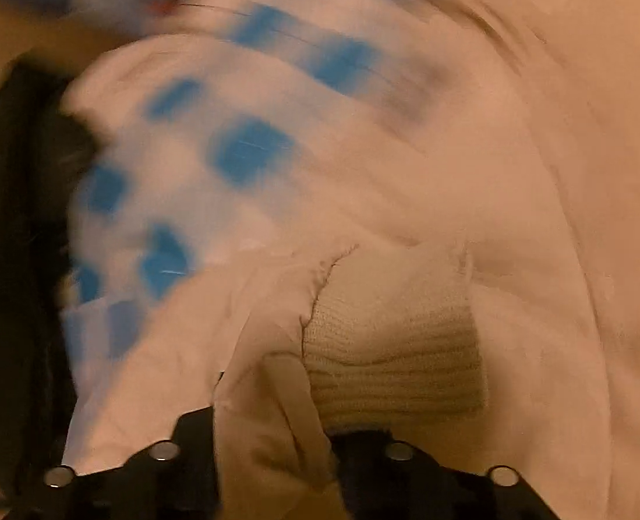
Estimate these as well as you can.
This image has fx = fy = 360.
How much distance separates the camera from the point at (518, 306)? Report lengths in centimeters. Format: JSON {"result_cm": 14.3}
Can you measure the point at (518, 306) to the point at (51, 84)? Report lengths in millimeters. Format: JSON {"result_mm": 564}
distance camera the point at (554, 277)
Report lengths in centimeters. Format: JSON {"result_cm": 13.6}
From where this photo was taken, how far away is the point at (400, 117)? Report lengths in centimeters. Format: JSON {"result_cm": 20.6}
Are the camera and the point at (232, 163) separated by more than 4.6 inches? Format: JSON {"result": true}
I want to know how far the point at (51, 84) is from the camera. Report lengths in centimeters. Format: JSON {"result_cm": 34.7}
